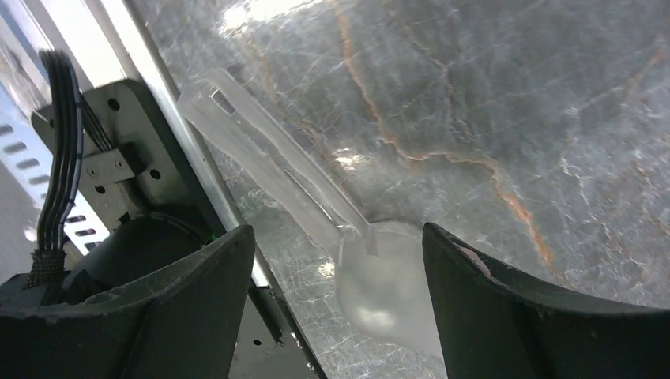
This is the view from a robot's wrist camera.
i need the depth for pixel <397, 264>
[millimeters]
~197 mm
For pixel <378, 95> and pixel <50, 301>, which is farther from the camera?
Pixel <378, 95>
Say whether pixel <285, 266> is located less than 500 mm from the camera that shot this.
Yes
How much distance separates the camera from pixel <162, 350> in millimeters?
~73 mm
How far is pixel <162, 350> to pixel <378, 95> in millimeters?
~132 mm
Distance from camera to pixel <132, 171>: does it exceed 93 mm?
Yes
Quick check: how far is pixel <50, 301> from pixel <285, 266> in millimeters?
~123 mm
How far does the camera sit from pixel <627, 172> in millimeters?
~164 mm
